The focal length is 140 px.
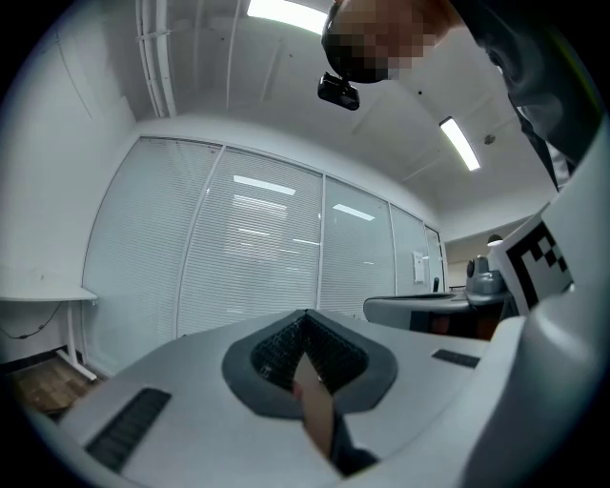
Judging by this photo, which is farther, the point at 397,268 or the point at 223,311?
the point at 397,268

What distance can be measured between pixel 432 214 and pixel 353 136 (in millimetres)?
2549

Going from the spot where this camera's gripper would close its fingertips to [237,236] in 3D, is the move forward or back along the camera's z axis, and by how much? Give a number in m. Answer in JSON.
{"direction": "forward", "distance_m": 0.952}

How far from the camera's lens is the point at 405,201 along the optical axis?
2212 mm

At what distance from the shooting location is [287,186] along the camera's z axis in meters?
1.33

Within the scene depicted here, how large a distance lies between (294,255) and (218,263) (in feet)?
1.96

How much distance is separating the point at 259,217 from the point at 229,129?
3.602 ft

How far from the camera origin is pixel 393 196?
2059mm

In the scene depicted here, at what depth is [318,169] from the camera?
1503 millimetres

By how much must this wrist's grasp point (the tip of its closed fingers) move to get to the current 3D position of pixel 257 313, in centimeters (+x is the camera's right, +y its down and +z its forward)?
(-36.9, 49.2, 88.5)

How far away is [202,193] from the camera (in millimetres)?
1001

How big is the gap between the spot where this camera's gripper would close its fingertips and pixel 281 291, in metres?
1.07

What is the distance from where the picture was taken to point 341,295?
1296mm

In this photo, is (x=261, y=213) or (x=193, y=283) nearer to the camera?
(x=193, y=283)

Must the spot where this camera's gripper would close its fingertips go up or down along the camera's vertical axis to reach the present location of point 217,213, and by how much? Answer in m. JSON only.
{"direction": "up", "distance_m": 0.280}

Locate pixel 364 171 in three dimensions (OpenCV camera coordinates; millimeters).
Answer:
(859, -1026, 1891)

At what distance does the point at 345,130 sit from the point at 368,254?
2.04 meters

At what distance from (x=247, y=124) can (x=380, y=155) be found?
7.372ft

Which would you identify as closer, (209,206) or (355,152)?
(209,206)

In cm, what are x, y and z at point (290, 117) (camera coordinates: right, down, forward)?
(-20.6, -166.5, 157.7)

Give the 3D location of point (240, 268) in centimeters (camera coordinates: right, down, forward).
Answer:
(-49.0, 20.4, 102.2)

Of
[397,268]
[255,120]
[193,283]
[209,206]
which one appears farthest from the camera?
[397,268]

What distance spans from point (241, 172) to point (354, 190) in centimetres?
129.5

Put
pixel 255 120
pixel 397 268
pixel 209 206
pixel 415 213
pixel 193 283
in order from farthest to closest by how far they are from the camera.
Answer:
pixel 415 213 > pixel 397 268 > pixel 255 120 > pixel 209 206 > pixel 193 283

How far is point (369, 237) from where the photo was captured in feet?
5.27

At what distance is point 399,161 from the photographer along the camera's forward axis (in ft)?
8.04

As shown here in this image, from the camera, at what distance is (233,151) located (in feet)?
3.89
